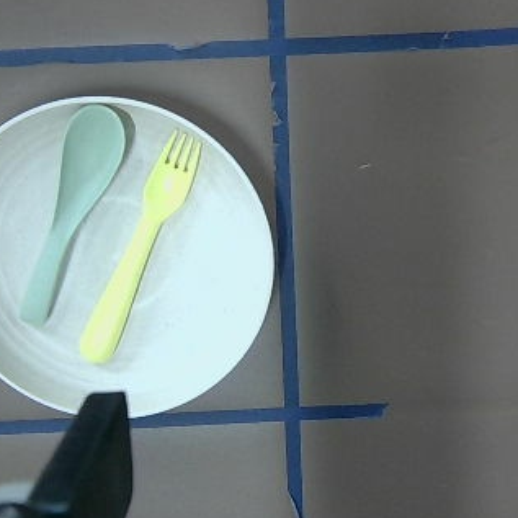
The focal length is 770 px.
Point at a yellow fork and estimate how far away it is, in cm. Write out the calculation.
Location: (175, 169)
Edge pixels: (87, 360), (190, 138)
Size in the image = sqrt((190 - 87)^2 + (360 - 138)^2) = 245 px
Physical size: about 15.5 cm
Depth = focal length * physical size / size in the image = 770 * 15.5 / 245 = 48.7 cm
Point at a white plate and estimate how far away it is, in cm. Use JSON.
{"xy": [200, 308], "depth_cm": 48.6}
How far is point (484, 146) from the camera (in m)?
0.467
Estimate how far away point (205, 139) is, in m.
0.451
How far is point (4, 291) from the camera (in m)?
0.478
